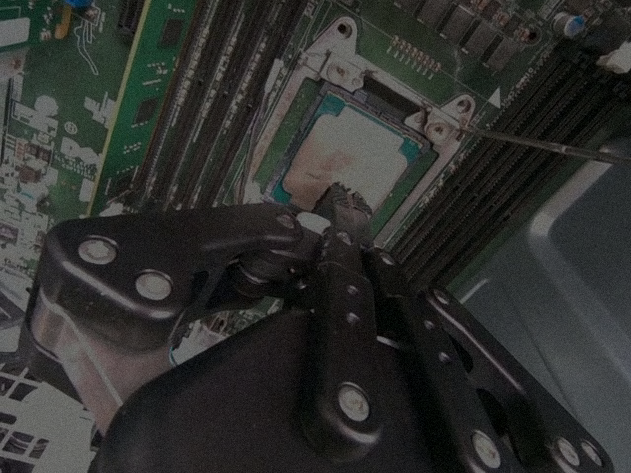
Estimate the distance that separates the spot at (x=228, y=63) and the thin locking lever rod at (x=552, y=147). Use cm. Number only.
11.5
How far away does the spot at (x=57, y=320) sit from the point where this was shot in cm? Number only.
6.5
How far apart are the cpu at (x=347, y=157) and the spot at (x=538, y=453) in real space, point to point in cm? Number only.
11.6
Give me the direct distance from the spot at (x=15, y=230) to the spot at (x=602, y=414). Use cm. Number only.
26.1
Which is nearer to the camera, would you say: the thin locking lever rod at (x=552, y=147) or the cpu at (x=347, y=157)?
thin locking lever rod
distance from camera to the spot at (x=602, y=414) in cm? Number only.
12.5
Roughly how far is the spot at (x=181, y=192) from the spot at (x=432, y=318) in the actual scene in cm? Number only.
12.7
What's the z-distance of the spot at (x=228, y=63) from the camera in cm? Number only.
14.8
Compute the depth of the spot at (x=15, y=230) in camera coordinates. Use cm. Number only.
19.5
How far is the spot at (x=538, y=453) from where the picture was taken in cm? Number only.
8.1
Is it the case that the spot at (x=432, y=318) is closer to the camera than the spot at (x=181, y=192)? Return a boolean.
true
